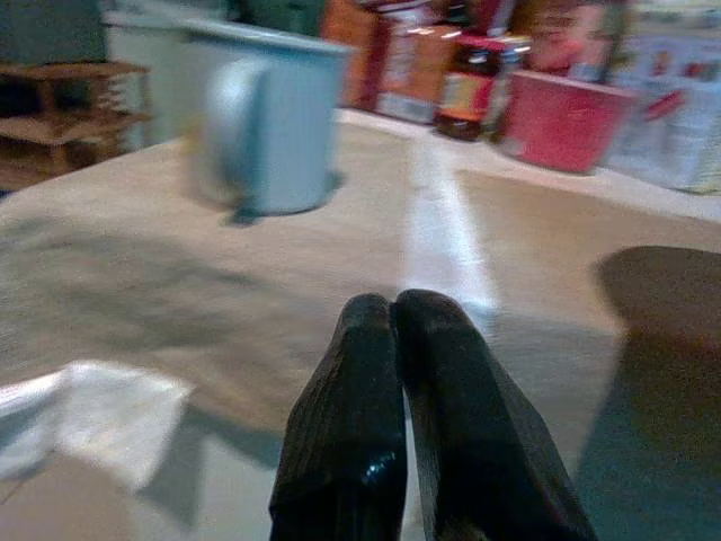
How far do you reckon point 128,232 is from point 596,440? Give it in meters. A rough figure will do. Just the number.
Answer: 0.24
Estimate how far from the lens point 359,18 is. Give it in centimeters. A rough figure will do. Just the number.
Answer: 51
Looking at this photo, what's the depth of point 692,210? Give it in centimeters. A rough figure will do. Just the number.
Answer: 41
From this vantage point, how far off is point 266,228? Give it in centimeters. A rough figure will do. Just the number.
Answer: 22
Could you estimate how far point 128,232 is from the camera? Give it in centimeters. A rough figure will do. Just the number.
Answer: 20
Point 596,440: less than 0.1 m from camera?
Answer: no
